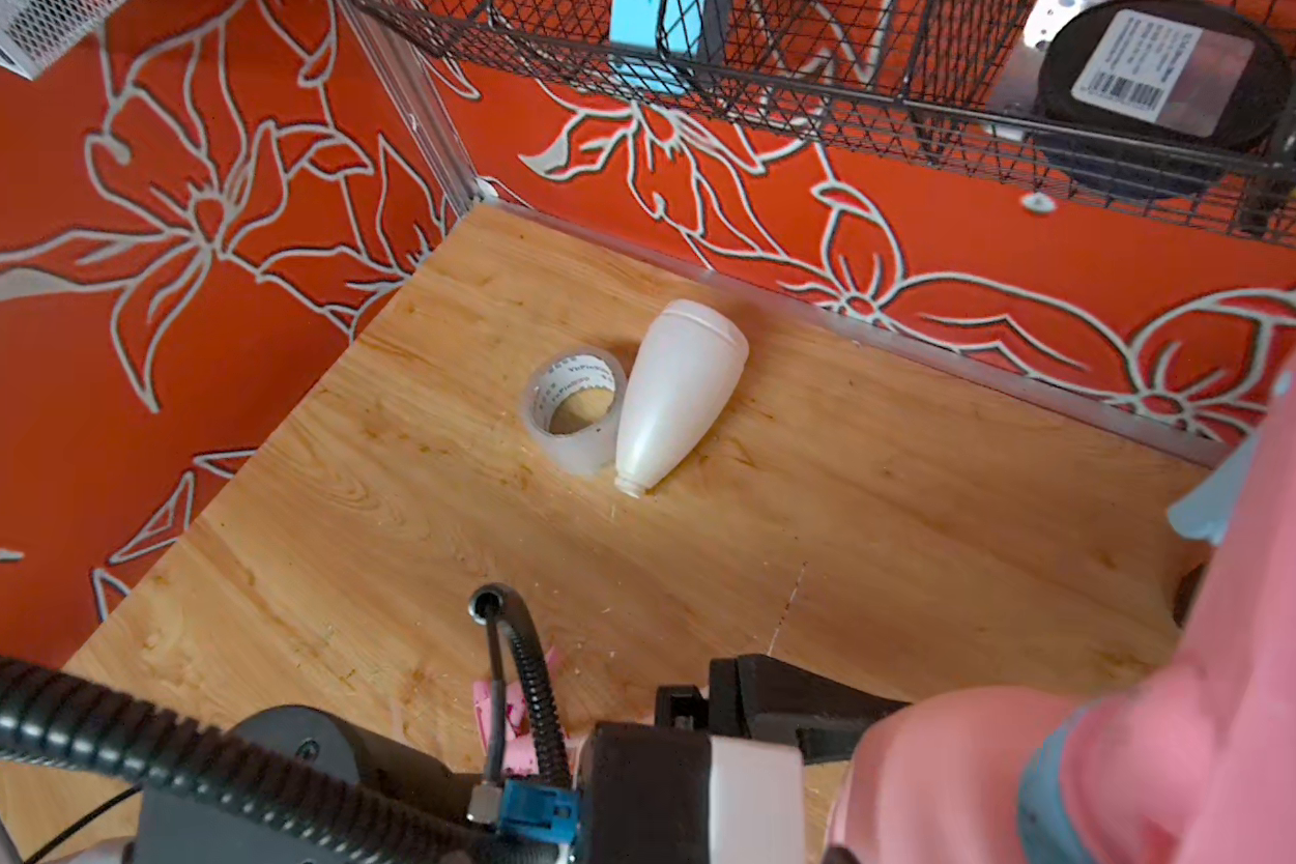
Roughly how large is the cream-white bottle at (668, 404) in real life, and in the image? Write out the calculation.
True span ~ 14.7 cm
Edges: (624, 492), (715, 311)
Span in the image = sqrt((715 - 624)**2 + (492 - 311)**2) = 203 px
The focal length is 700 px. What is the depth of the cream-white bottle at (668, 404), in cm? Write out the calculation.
Distance = focal length * true span / span in the image = 700 * 14.7 / 203 = 50.7 cm
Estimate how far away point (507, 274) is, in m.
0.735
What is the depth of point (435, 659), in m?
0.551
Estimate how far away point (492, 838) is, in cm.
14.4
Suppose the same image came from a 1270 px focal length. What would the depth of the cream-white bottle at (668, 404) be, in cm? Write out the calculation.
Distance = focal length * true span / span in the image = 1270 * 14.7 / 203 = 92.0 cm
